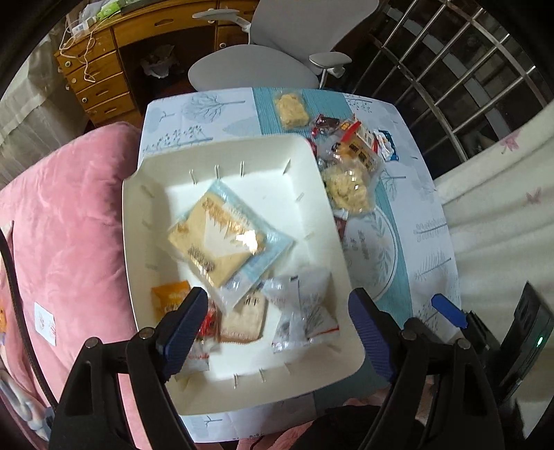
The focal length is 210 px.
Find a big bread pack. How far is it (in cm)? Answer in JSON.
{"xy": [218, 239], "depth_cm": 26.3}
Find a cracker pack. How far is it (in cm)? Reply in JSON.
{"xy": [242, 322], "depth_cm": 26.1}
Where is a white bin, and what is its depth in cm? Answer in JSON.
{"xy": [311, 163], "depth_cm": 25.9}
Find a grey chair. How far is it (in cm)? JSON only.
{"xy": [259, 62], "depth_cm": 65.2}
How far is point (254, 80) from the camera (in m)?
0.624
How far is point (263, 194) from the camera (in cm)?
32.1
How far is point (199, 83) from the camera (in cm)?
59.1
